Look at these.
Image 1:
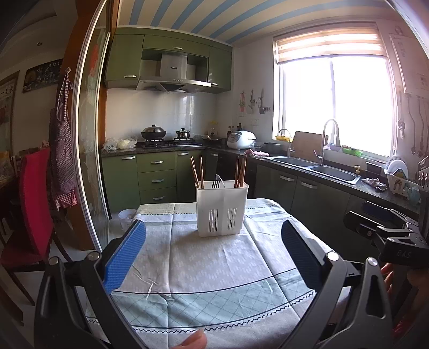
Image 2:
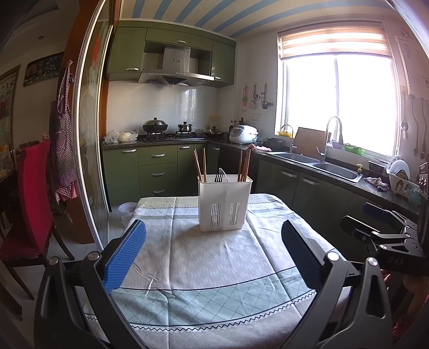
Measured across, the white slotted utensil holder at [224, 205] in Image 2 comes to 14 cm.
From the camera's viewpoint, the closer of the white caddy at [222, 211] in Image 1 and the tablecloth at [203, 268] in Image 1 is the tablecloth.
